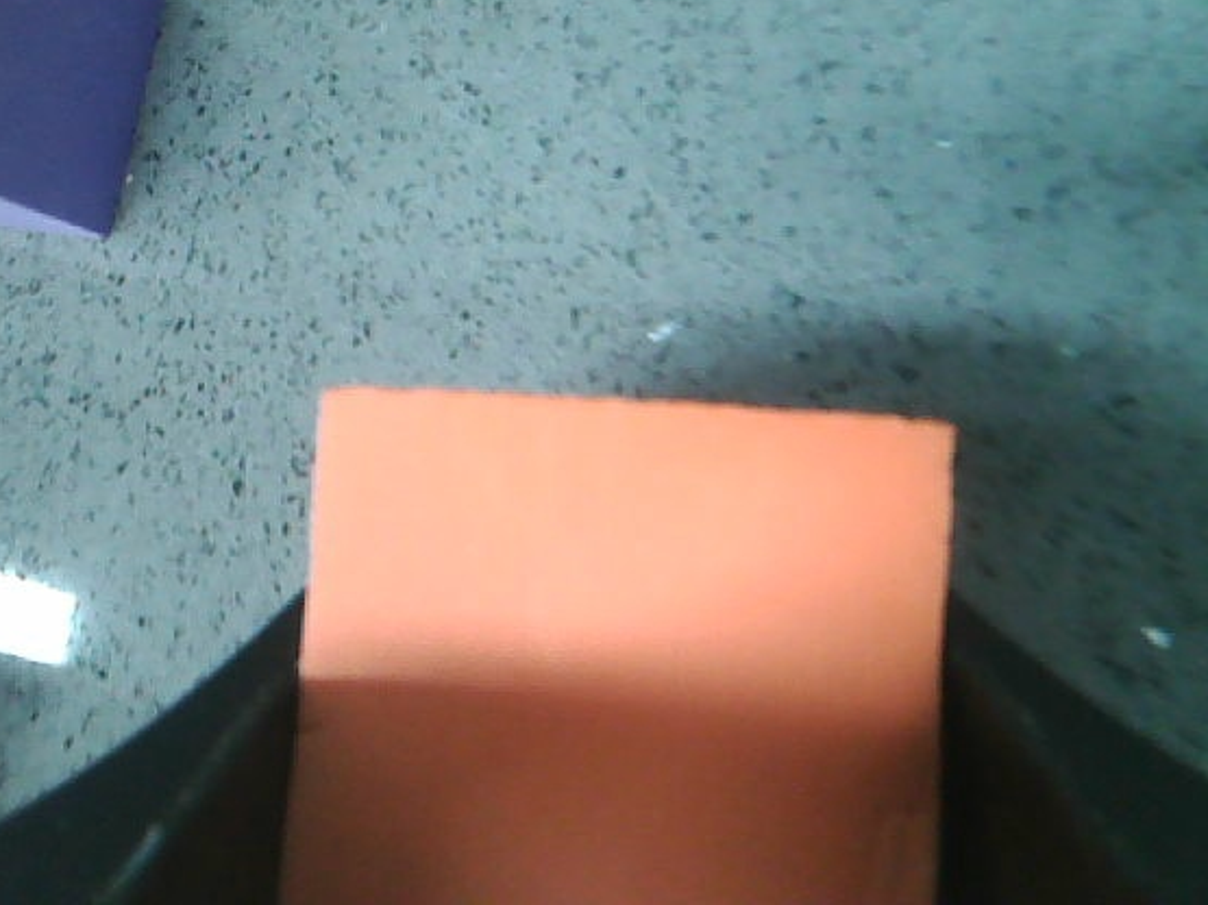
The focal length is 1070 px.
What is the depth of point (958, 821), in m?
0.069
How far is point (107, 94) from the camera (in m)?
0.233
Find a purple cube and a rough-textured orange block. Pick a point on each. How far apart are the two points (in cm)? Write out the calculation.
Purple cube: pixel (40, 18), depth ≈ 21.4 cm
Rough-textured orange block: pixel (625, 638), depth ≈ 8.4 cm
Difference across the image ≈ 14.5 cm
Depth difference = 21.4 − 8.4 = 13.0 cm
Total distance = √(difference across the image² + depth difference²) = √(14.5² + 13.0²) = 19.5 cm
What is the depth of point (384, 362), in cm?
21.3
